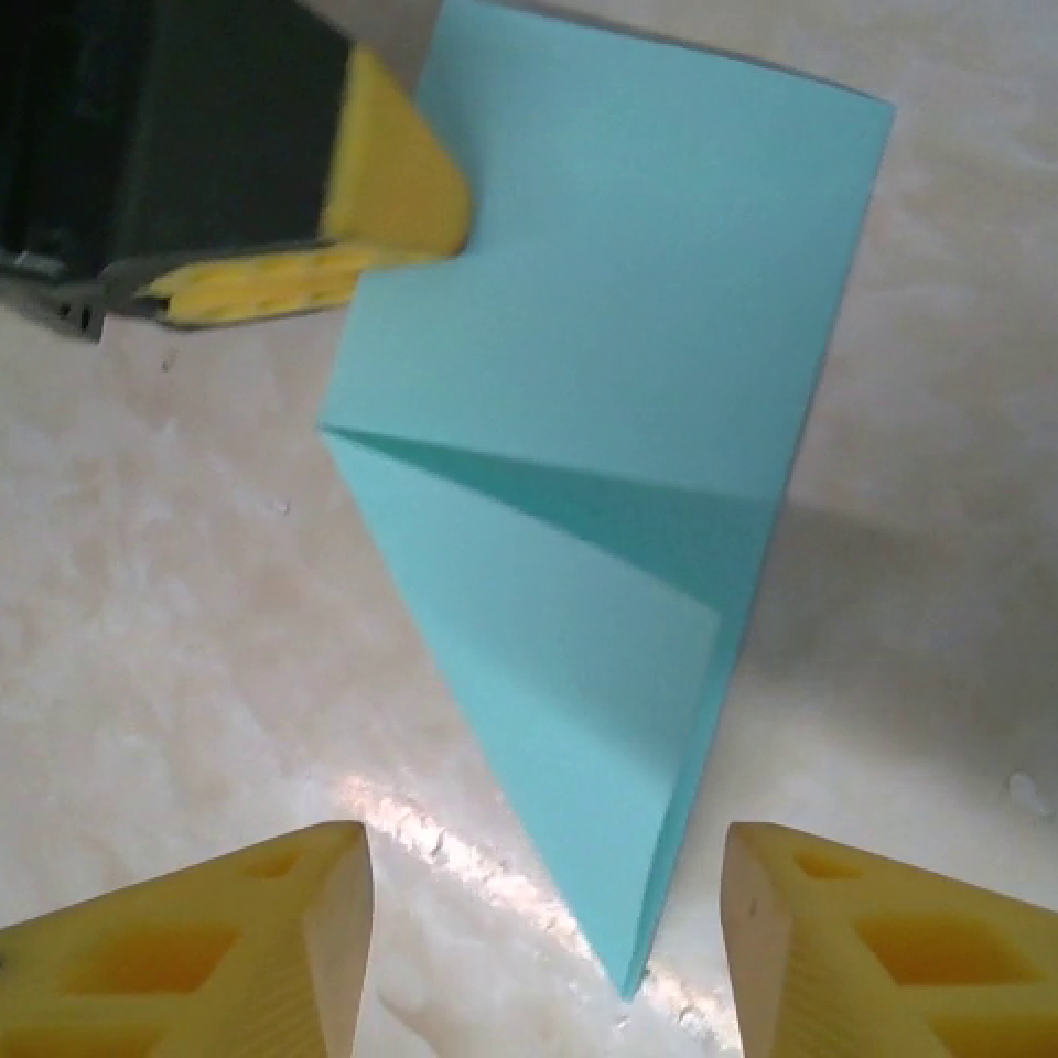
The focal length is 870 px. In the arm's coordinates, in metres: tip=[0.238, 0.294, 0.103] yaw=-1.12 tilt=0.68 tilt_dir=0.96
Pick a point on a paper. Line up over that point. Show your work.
Paper: pixel (611, 353)
Going straight down, the gripper lands at: (707, 762)
Gap right in the image ~ -0.017 m
Gap up in the image ~ 0.088 m
Image right, in the arm's axes = (cos(yaw), sin(yaw)) = (cos(-1.12), sin(-1.12)) = (0.436, -0.900)
Image up, in the arm's axes = (-sin(yaw), cos(yaw)) = (0.900, 0.436)
Move = gap right * image right + gap up * image up = -0.017 * (0.436, -0.900) + 0.088 * (0.900, 0.436) = (0.072, 0.054) m
New position = tip + move = (0.238, 0.294) + (0.072, 0.054) = (0.310, 0.348) m
Distance to move = sqrt(0.072**2 + 0.054**2) = 0.090 m
Already lined up (within 0.02 m)? 0.090 >= 0.02, so no
